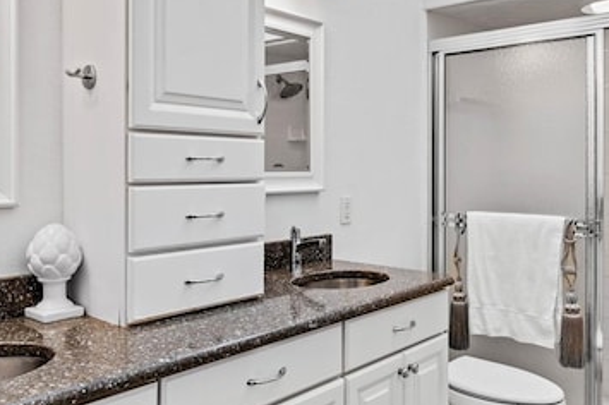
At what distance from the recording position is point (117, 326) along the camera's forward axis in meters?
1.46

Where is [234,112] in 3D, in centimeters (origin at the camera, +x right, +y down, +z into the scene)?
(-20, -25, 170)

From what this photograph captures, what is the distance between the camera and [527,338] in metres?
2.79

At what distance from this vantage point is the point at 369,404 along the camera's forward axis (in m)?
1.80

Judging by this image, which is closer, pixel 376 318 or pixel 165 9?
pixel 165 9

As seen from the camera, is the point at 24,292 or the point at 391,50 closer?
the point at 24,292

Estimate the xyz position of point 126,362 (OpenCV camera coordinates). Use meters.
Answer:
(-0.35, 0.31, 1.20)

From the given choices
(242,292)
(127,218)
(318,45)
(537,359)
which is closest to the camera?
(127,218)

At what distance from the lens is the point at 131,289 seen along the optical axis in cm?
146

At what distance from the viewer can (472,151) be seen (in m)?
2.99

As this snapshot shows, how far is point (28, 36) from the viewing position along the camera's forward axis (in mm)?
1526

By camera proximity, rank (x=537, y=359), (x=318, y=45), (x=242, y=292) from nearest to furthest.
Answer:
(x=242, y=292), (x=318, y=45), (x=537, y=359)

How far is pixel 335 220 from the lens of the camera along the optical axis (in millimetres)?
2533

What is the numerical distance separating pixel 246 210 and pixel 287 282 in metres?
0.42

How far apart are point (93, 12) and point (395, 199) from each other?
1746 mm

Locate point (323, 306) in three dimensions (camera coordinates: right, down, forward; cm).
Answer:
(5, 28, 170)

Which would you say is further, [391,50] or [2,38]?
[391,50]

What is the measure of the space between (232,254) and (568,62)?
1.86 m

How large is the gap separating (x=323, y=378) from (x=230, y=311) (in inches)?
11.6

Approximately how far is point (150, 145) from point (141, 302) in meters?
0.38

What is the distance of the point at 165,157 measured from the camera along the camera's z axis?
1.51m

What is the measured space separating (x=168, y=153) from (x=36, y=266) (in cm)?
42

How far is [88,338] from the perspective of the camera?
4.48ft
